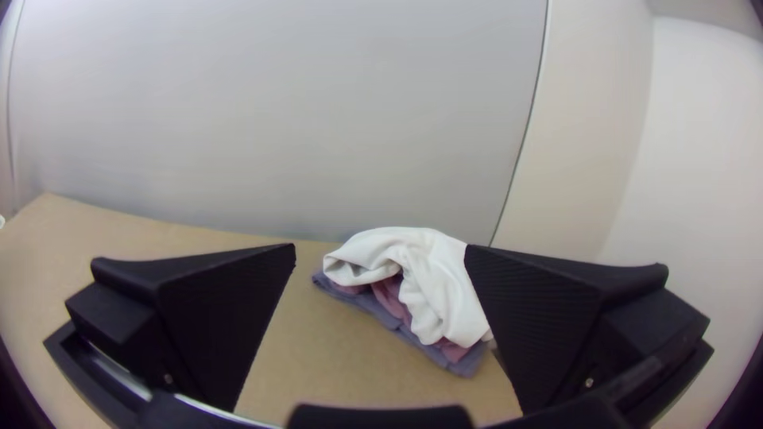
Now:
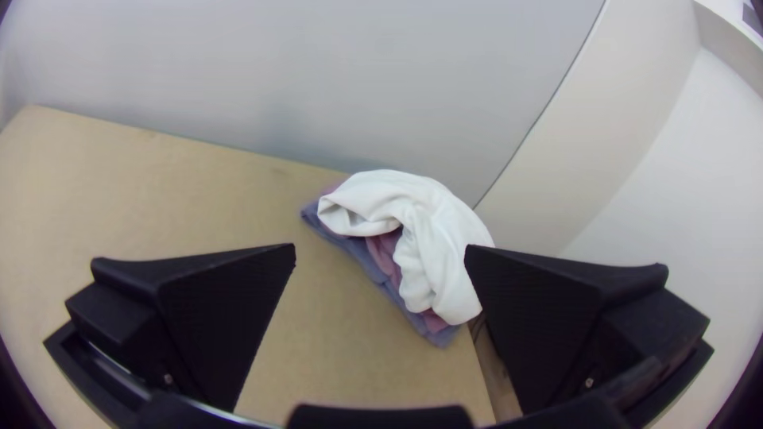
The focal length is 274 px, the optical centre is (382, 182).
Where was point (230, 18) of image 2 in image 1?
[226, 116]
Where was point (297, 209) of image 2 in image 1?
[309, 277]
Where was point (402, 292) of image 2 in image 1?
[414, 328]
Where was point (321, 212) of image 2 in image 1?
[326, 269]
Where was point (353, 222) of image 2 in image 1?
[356, 273]
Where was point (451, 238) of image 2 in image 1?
[448, 268]
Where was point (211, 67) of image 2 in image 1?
[215, 161]
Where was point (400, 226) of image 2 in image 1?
[399, 268]
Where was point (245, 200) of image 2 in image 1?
hidden
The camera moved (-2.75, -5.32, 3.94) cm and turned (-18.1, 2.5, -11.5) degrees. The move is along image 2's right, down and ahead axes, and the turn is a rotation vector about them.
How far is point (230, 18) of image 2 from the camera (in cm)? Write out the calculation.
In image 1: (226, 116)
Lens distortion: too large to triangulate
Depth ≈ 36.2 cm
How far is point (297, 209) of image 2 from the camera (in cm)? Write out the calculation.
In image 1: (309, 277)
Lens distortion: too large to triangulate
Depth ≈ 43.8 cm
